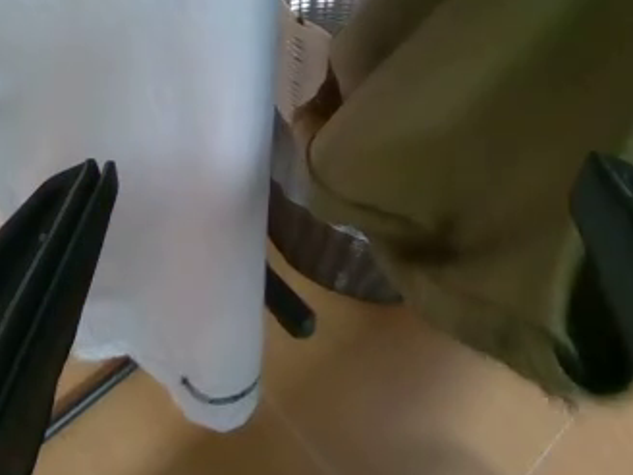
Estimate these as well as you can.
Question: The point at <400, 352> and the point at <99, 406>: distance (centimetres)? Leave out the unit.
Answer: 40.3

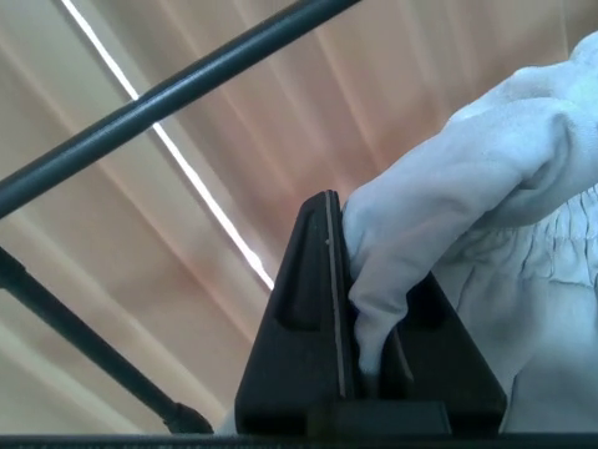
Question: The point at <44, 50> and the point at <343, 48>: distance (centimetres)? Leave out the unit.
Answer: 38.3

